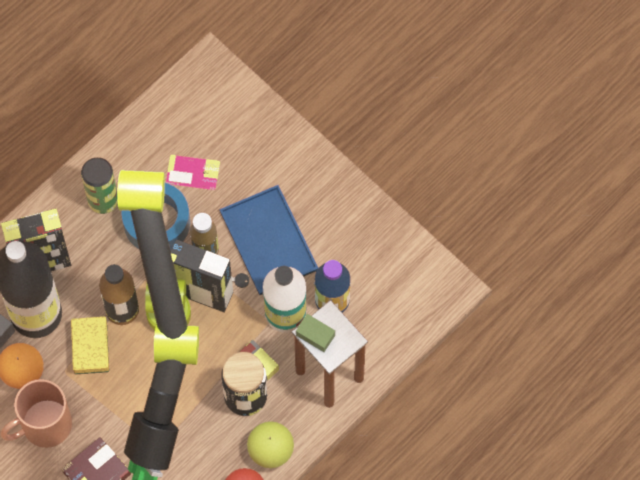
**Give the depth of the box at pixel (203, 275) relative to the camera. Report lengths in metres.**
around 4.21 metres

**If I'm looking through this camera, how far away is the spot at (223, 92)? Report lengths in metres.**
around 4.50 metres

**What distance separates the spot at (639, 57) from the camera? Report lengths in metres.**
around 5.47 metres

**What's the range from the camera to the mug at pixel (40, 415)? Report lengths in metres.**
around 4.29 metres

